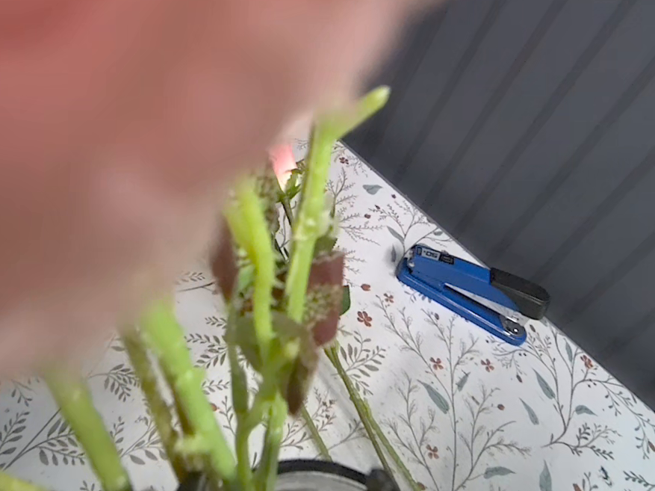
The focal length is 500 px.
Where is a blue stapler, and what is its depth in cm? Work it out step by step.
Position in the image: (489, 295)
Edges: (404, 254), (533, 318)
Apparent span = √((533 - 404)² + (318 - 254)²) = 144 px
True span ≈ 14.4 cm
Distance from the camera = focal length · true span / apparent span = 500 · 14.4 / 144 = 50.0 cm
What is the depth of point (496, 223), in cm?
67.3
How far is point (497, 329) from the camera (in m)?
0.539
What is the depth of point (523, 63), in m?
0.591
